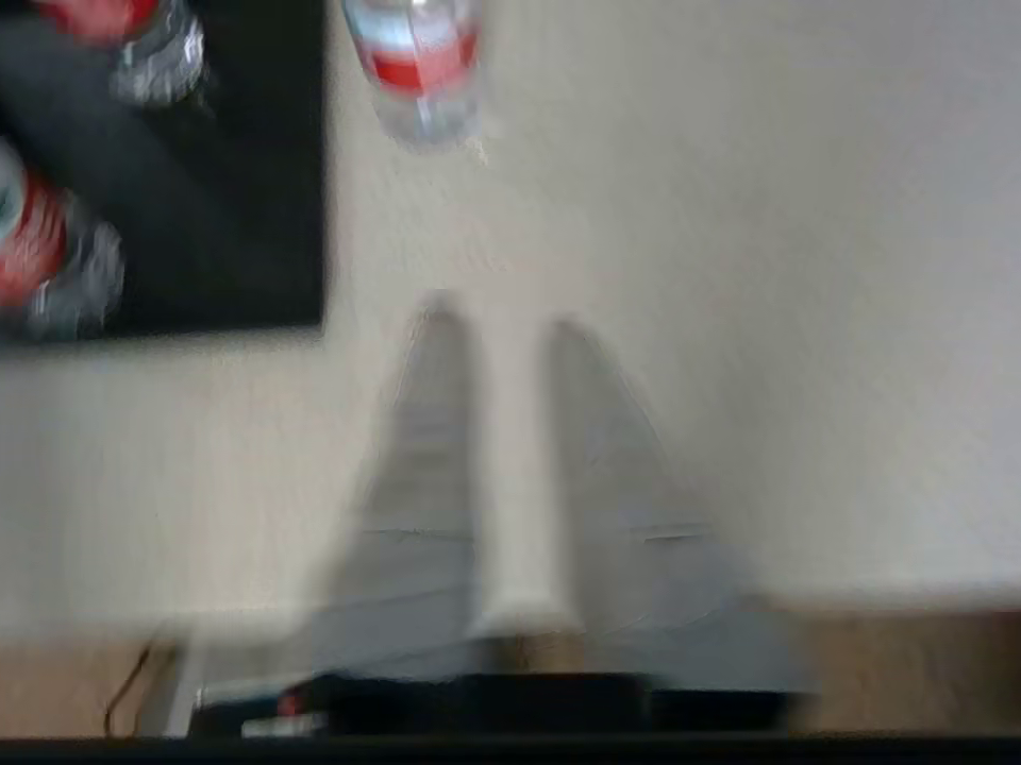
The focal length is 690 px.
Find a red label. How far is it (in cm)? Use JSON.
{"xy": [24, 264], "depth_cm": 32.6}
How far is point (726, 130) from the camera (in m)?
0.379
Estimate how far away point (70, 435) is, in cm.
37.8
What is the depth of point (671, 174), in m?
0.374
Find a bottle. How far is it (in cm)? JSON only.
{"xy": [417, 35], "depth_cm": 30.6}
